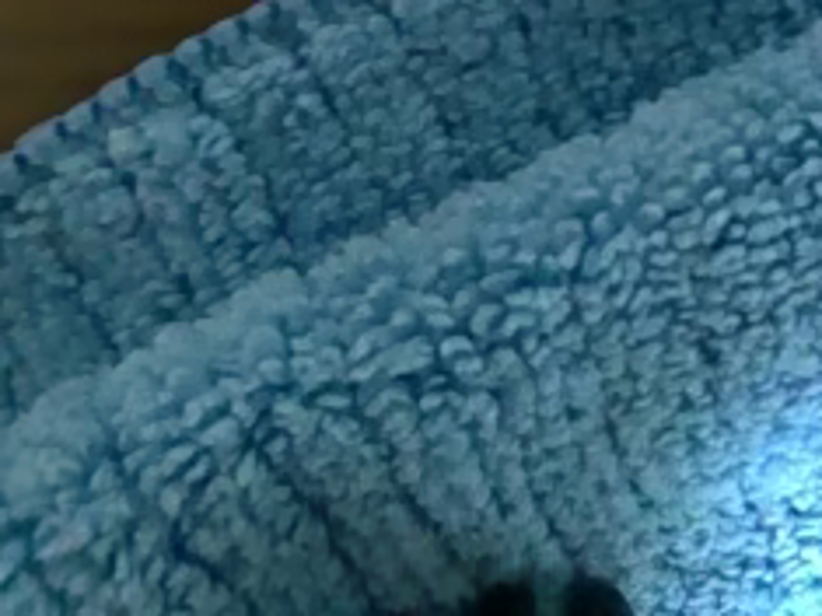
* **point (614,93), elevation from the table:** 0 mm
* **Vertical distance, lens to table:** 86 mm
